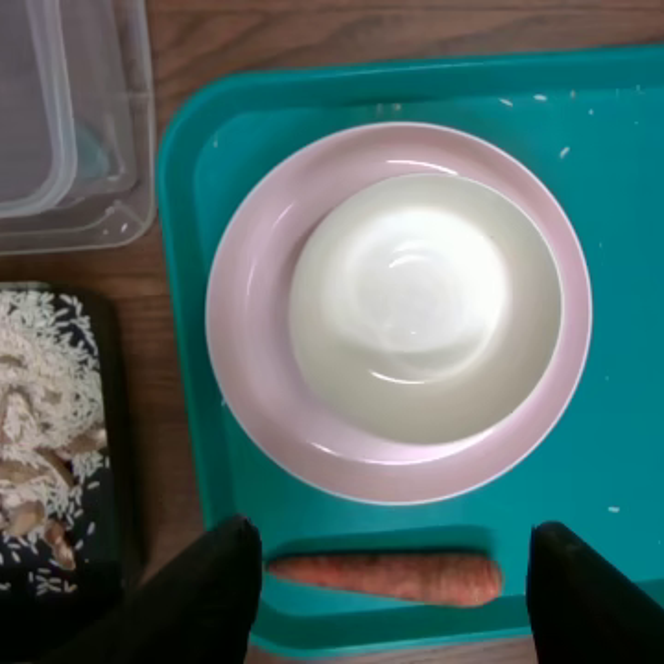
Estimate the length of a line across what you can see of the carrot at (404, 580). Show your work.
Actual span ≈ 11.6 cm
Opposite edges: (286, 580), (502, 580)
Span in pixels = 502 - 286 = 216 px
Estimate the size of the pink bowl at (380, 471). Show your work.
Actual span ≈ 18.6 cm
Opposite edges: (207, 314), (591, 314)
Span in pixels = 591 - 207 = 384 px
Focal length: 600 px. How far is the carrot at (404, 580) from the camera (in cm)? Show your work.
Distance = focal length · actual span / span in pixels = 600 · 11.6 / 216 = 32.2 cm
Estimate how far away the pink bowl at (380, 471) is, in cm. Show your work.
Distance = focal length · actual span / span in pixels = 600 · 18.6 / 384 = 29.1 cm
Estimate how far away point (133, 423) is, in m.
0.312
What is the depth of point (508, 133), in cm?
29.6
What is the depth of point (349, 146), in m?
0.278
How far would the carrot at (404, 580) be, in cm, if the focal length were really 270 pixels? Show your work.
Distance = focal length · actual span / span in pixels = 270 · 11.6 / 216 = 14.5 cm
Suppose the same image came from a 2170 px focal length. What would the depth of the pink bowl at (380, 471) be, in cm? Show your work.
Distance = focal length · actual span / span in pixels = 2170 · 18.6 / 384 = 105.1 cm
